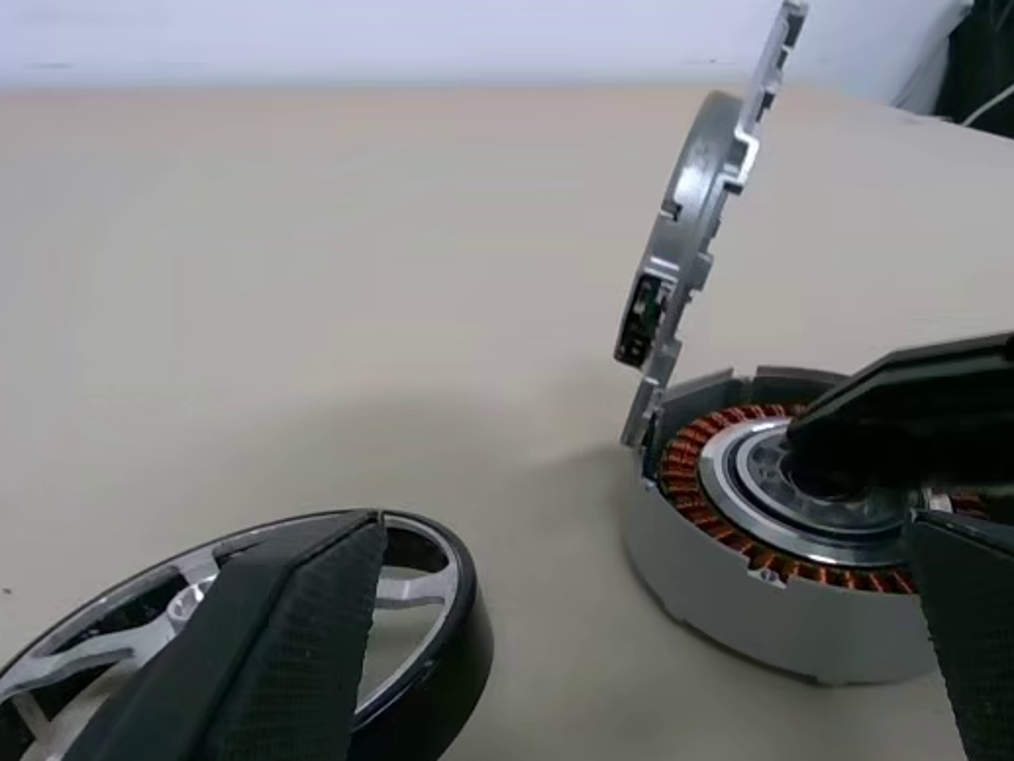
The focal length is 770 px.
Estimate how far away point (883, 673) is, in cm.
14.9
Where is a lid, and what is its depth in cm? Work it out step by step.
Location: (720, 148)
Edges: (662, 203), (719, 225)
Apparent size = √((719 - 662)² + (225 - 203)²) = 61 px
Real size ≈ 1.1 cm
Depth = focal length · real size / apparent size = 770 · 1.1 / 61 = 13.9 cm
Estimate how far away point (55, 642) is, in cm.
12.8
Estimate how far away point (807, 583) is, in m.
0.14
